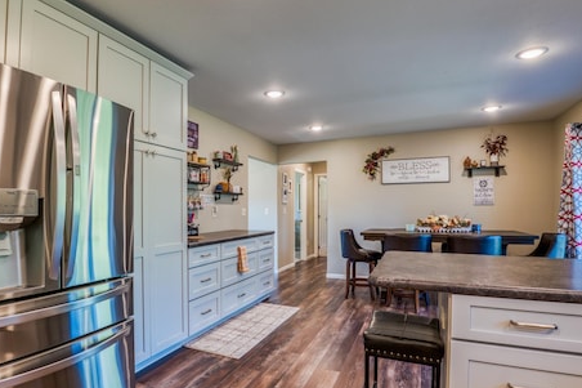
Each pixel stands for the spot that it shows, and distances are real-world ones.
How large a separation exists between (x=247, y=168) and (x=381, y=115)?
2.09 m

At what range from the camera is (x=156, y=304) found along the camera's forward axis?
2.39 meters

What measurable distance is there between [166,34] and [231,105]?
1.68m

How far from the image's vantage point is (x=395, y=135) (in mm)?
5738

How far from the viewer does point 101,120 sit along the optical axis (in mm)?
1684

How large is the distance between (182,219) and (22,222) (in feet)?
4.69

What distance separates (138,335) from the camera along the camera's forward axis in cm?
220

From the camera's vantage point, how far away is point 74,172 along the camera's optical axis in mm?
1509

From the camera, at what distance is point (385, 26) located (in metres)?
2.37

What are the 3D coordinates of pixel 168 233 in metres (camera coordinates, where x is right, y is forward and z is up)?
(-0.97, 2.54, -0.32)

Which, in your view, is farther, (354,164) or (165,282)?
(354,164)

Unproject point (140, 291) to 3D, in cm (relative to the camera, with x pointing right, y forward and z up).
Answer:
(-106, 223, -69)

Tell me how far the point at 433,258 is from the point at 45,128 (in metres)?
2.07

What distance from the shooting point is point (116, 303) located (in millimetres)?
1712

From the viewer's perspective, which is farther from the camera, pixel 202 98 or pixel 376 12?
pixel 202 98

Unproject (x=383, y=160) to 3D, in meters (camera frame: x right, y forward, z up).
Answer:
(1.44, 5.76, 0.52)

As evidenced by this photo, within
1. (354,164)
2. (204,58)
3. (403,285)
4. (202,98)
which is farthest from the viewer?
(354,164)

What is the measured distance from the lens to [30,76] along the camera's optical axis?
4.45 feet

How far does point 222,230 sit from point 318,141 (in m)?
2.55

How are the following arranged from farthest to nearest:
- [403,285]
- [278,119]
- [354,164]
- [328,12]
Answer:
1. [354,164]
2. [278,119]
3. [328,12]
4. [403,285]

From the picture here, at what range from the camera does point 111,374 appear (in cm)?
165

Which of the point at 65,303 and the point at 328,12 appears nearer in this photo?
the point at 65,303

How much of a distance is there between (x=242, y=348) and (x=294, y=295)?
193cm
